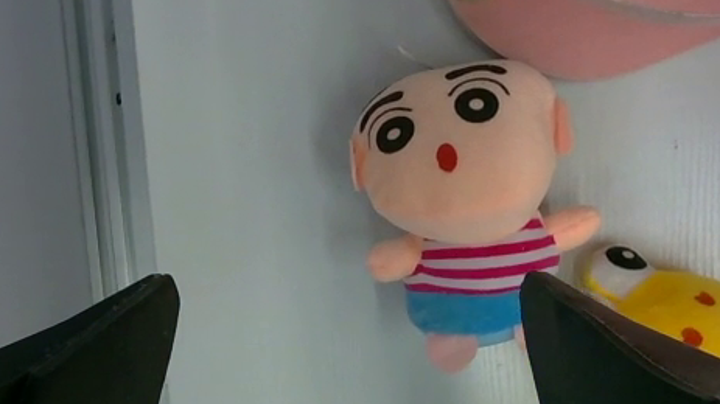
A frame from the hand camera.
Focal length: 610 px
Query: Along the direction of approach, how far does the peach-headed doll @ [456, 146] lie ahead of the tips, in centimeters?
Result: 14.3 centimetres
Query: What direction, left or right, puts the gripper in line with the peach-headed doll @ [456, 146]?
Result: right
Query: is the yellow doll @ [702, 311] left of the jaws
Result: nope
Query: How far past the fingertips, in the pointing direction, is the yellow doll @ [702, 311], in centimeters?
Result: 8.4 centimetres
